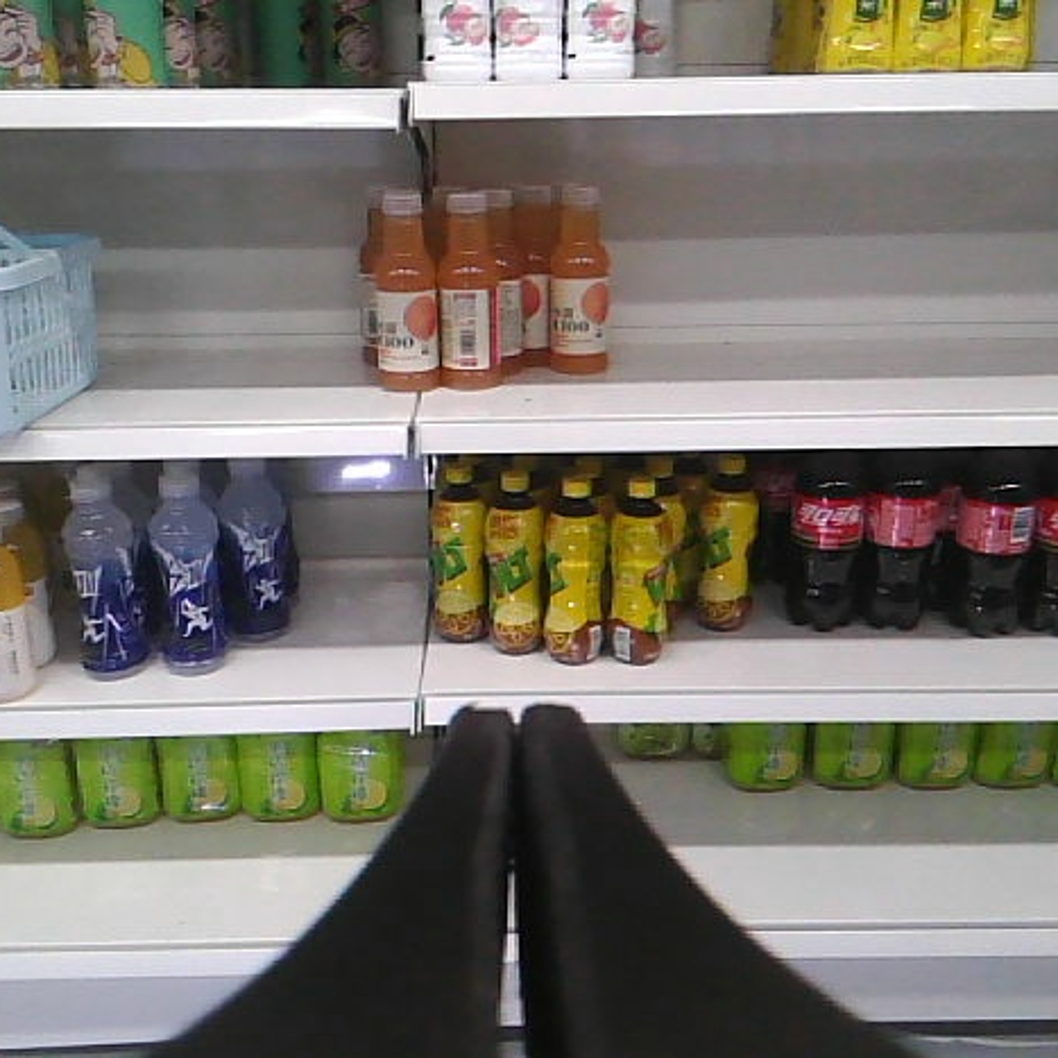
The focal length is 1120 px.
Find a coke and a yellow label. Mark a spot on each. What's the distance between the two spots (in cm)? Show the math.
Coke: pixel (828, 504), depth: about 123.1 cm
Yellow label: pixel (642, 538), depth: about 116.2 cm
Offset in the image plane: about 21.4 cm
Depth offset = 123.1 - 116.2 = 6.9 cm
Total distance = sqrt(offset in the image plane^2 + depth offset^2) = sqrt(21.4^2 + 6.9^2) = 22.5 cm
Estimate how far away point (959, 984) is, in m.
1.236
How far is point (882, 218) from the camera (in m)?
1.333
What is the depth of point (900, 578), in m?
1.257
